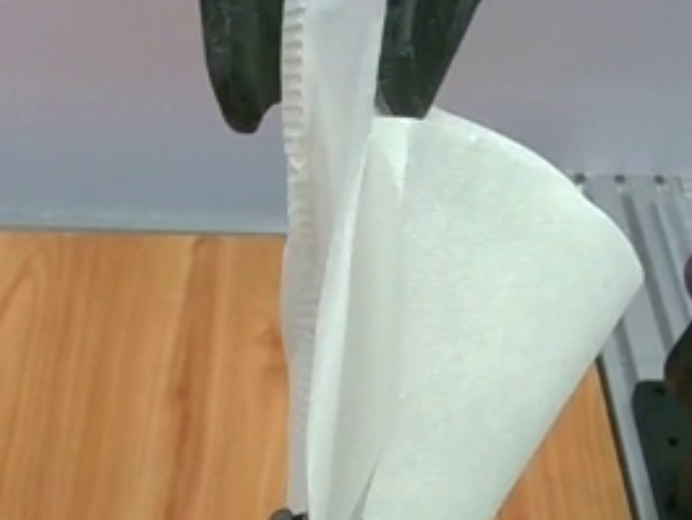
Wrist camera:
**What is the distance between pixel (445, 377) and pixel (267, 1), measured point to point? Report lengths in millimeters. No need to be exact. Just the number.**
56

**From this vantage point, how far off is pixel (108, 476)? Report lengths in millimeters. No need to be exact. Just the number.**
629

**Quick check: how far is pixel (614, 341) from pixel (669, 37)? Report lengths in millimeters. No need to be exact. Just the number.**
215

